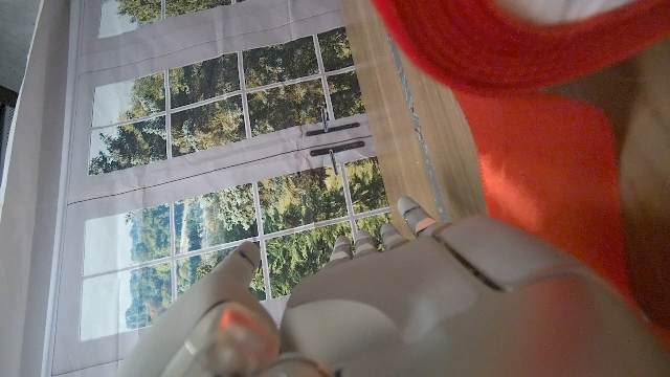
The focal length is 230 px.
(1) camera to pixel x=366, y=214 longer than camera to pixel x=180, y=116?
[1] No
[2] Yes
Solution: 1
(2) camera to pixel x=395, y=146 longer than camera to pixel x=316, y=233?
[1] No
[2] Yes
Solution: 1
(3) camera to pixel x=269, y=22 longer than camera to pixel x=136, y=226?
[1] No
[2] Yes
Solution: 2
